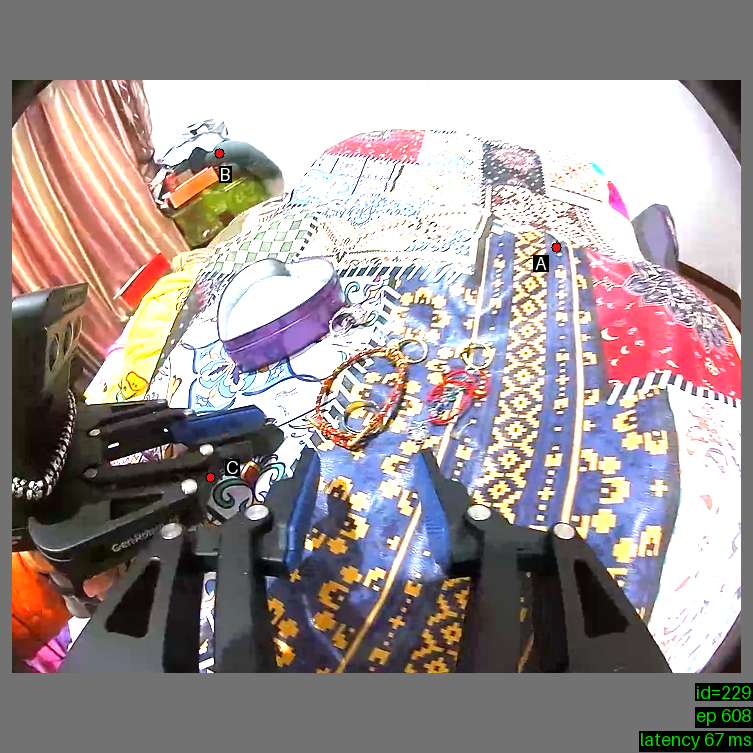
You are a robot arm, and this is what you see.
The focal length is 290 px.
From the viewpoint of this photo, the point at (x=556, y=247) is 17.8 cm away.
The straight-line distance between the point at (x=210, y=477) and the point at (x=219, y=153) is 172.5 cm.
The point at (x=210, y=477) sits 10.5 cm from the camera.
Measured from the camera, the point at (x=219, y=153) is 104.2 cm away.
